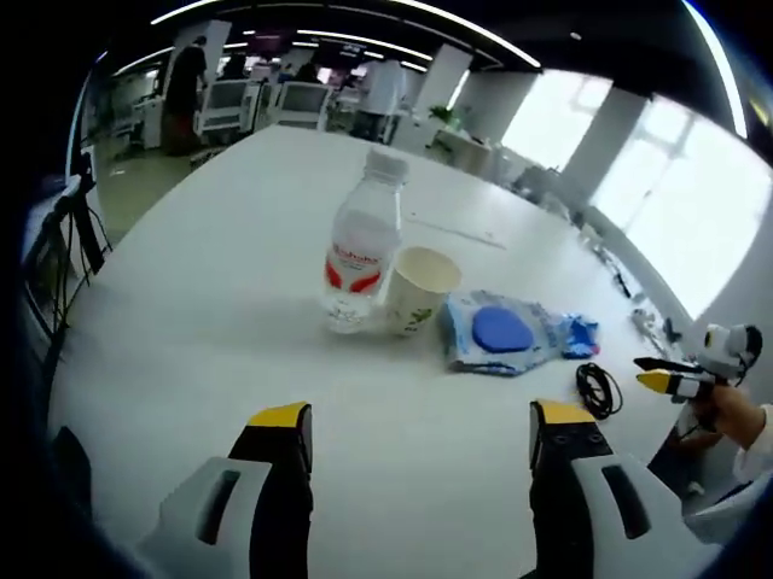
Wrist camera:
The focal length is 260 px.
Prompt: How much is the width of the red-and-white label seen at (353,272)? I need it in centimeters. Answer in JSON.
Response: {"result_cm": 4.8}

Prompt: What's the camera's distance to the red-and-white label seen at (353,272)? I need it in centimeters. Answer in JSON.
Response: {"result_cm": 19.7}

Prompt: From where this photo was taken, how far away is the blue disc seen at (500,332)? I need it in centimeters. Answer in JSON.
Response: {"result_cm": 33.0}

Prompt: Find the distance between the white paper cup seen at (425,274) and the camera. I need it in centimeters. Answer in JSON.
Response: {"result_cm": 27.8}

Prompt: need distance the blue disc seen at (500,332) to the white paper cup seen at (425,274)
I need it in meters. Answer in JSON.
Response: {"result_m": 0.137}

